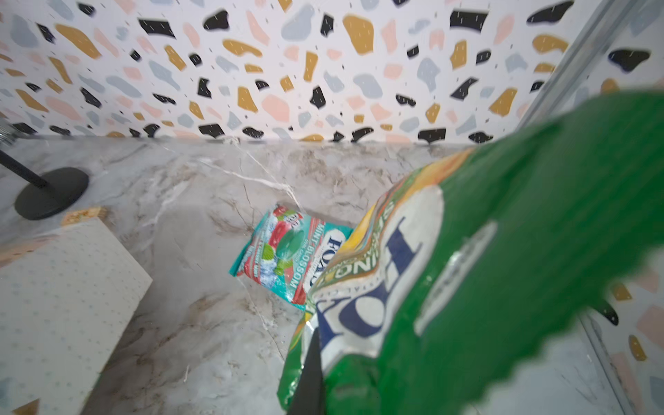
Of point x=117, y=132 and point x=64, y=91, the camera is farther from point x=117, y=132.
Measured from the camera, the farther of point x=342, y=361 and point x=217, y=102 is point x=217, y=102.
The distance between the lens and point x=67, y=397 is seven inches.
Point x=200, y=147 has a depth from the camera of twenty inches.
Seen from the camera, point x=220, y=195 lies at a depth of seventeen inches.
